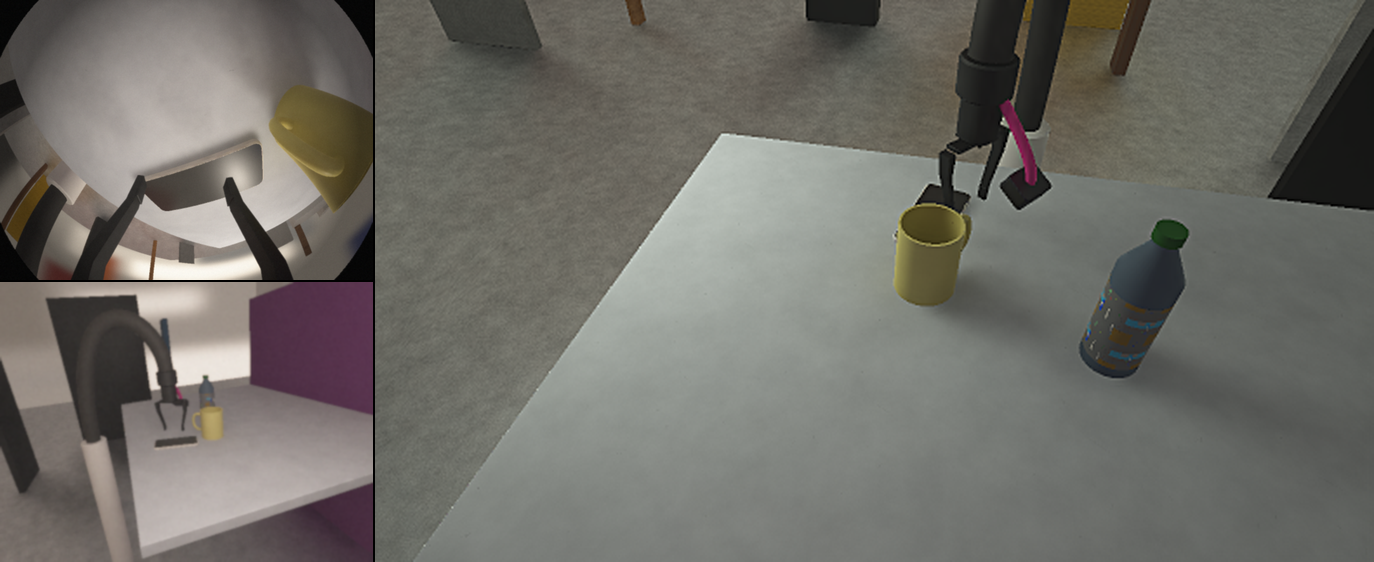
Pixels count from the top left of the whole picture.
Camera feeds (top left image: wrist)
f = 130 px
I need to move sideways to line up with the phone, and the move is 1 in to the right.
Seen from the camera, the phone lies at a depth of 5 in.
